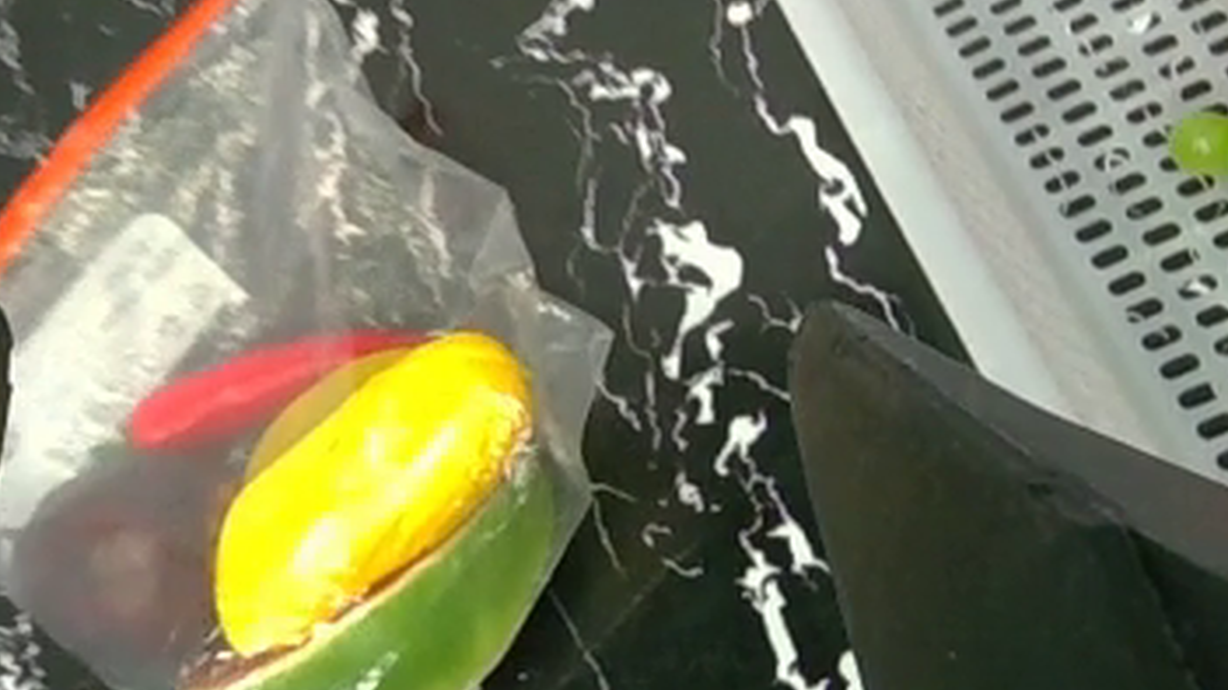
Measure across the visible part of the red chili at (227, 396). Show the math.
Actual span: about 10.8 cm
Endpoints: (129, 435), (393, 332)
Span in the image = sqrt((393 - 129)^2 + (435 - 332)^2) = 283 px
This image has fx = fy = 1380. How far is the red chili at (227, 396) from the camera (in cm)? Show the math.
Depth = focal length * actual span / span in the image = 1380 * 10.8 / 283 = 52.7 cm
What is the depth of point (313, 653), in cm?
41.0
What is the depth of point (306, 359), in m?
0.500
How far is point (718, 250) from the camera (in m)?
0.478
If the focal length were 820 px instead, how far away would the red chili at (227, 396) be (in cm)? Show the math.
Depth = focal length * actual span / span in the image = 820 * 10.8 / 283 = 31.3 cm
